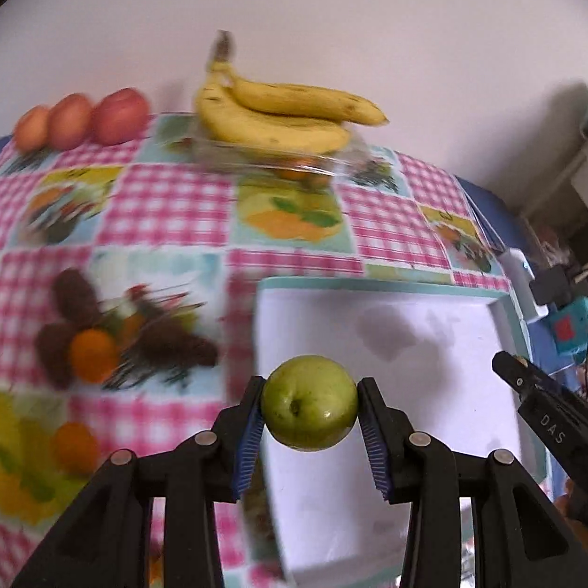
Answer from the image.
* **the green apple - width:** 1.4 in
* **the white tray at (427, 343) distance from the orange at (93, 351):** 10.6 in
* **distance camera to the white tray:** 10.0 in
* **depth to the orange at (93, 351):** 5.7 in
